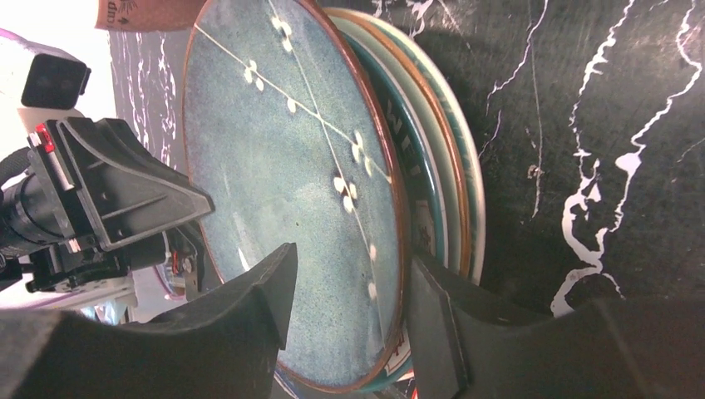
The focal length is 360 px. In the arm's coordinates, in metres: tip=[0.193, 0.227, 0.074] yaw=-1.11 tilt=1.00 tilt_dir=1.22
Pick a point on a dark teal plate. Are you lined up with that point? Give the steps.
Dark teal plate: pixel (292, 158)
Spot straight below the gripper: (426, 217)
Offset right in the picture: about -0.063 m
Offset up in the picture: about 0.030 m
Picture right, in the arm's axes = (cos(yaw), sin(yaw)) = (cos(-1.11), sin(-1.11)) = (0.445, -0.896)
Picture up, in the arm's axes = (-sin(yaw), cos(yaw)) = (0.896, 0.445)
Move = offset right * picture right + offset up * picture up = -0.063 * (0.445, -0.896) + 0.030 * (0.896, 0.445) = (-0.001, 0.070) m
Goal = tip + move = (0.193, 0.227) + (-0.001, 0.070) = (0.192, 0.297) m
Distance to move = sqrt((-0.001)^2 + 0.070^2) = 0.070 m
Lined up (within 0.02 m)? 0.070 >= 0.02, so no
